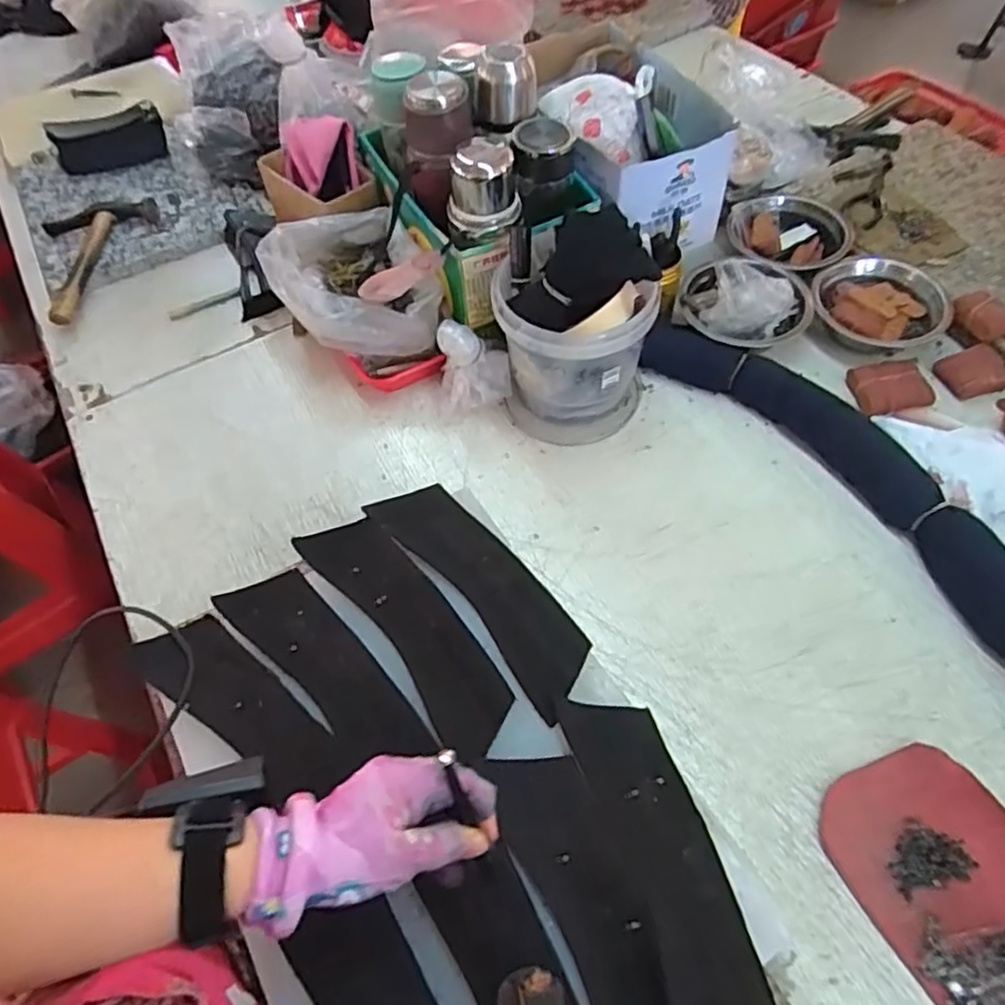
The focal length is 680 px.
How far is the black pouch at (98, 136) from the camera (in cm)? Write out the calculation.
Edges: (57, 152), (164, 129)
Real size ~ 17.0 cm
Apparent size = sqrt((164 - 57)**2 + (152 - 129)**2) = 109 px
Depth = focal length * real size / apparent size = 680 * 17.0 / 109 = 106.1 cm
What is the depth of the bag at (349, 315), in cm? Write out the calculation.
Edges: (267, 282), (440, 282)
Real size ~ 19.1 cm
Apparent size = 440 - 267 = 173 px
Depth = focal length * real size / apparent size = 680 * 19.1 / 173 = 75.1 cm
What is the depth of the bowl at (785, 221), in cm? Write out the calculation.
Edges: (729, 211), (849, 251)
Real size ~ 15.7 cm
Apparent size = sqrt((849 - 729)**2 + (251 - 211)**2) = 126 px
Depth = focal length * real size / apparent size = 680 * 15.7 / 126 = 84.7 cm
